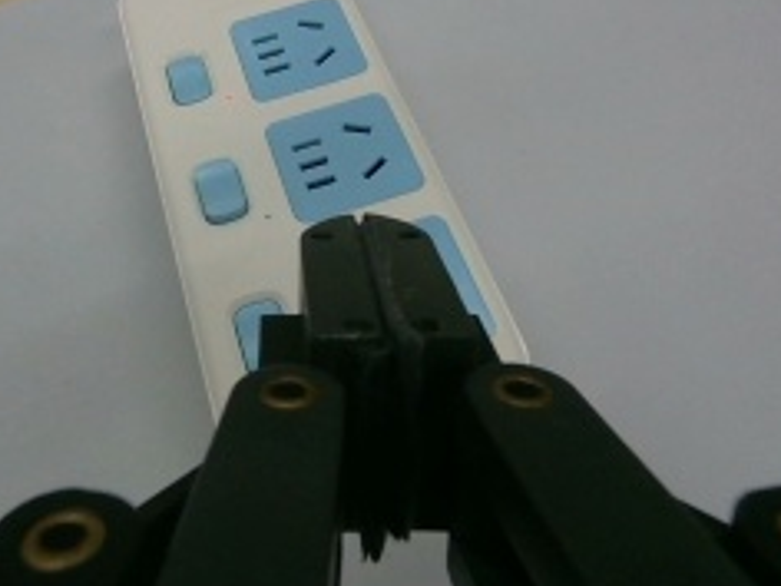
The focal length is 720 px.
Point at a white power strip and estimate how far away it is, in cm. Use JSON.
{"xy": [289, 150], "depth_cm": 18.9}
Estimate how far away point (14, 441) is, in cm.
18.6
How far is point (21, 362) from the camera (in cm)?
19.8
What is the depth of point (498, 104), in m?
0.23
